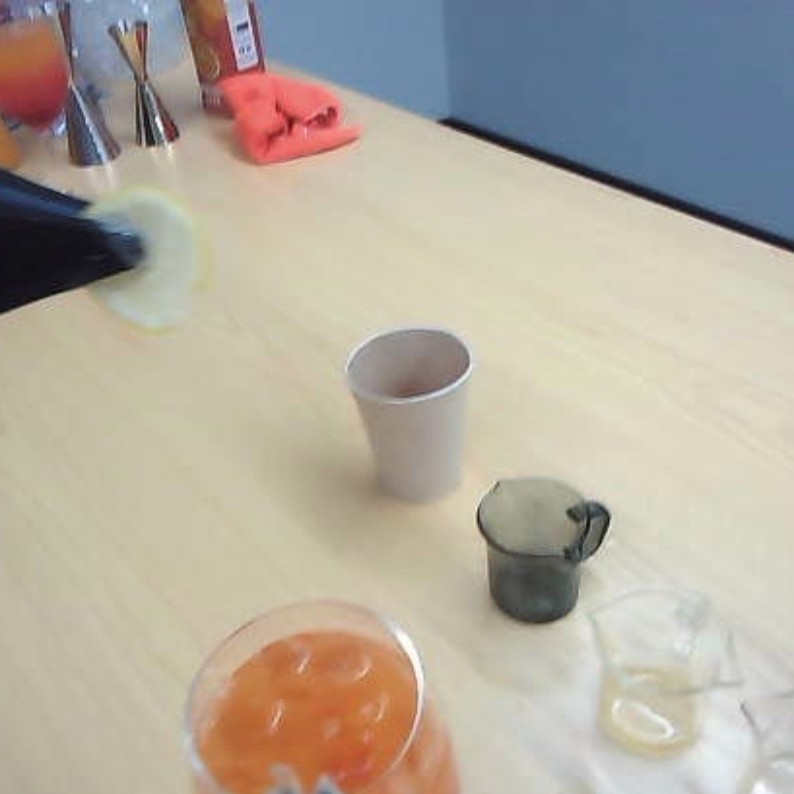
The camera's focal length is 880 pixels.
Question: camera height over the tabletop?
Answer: Approximately 40.3 cm.

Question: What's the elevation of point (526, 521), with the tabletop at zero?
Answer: Approximately 4.0 cm.

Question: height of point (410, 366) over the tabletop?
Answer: Approximately 7.1 cm.

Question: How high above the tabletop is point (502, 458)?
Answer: Approximately 0.0 cm.

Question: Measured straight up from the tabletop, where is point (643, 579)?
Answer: Approximately 0.0 cm.

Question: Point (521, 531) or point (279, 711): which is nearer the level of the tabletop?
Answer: Point (521, 531).

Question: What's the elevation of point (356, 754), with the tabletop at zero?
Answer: Approximately 18.1 cm.

